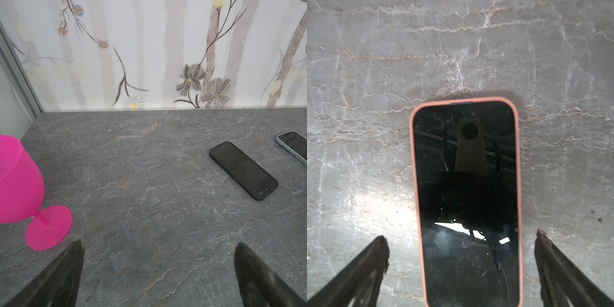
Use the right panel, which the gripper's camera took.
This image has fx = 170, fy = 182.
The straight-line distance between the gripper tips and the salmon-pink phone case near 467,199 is 4 centimetres.
